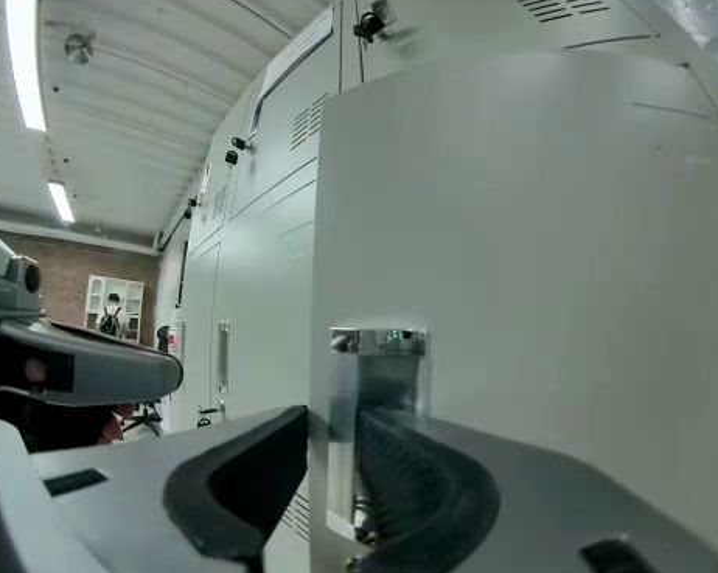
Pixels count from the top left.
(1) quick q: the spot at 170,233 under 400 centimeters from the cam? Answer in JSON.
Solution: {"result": true}
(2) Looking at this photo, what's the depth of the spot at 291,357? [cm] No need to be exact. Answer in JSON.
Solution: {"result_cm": 21}
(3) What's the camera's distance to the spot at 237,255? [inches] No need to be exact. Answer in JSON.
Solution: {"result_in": 12}
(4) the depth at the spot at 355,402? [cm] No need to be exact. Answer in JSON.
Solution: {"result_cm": 10}
